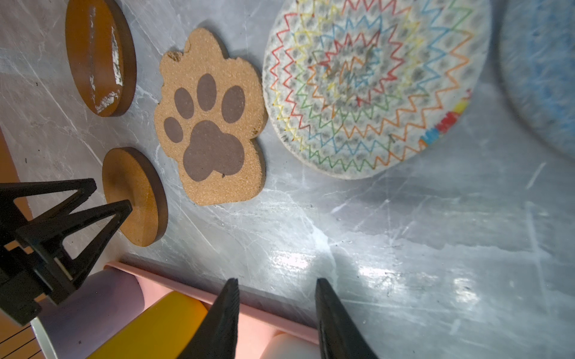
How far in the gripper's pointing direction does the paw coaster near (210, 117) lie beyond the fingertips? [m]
Approx. 0.093 metres.

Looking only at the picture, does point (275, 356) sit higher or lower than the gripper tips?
Point (275, 356) is lower in the picture.

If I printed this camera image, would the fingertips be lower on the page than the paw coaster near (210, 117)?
Yes.

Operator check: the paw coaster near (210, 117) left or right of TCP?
It's left for the paw coaster near (210, 117).

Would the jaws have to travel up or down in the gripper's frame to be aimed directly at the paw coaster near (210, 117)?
Shift up.

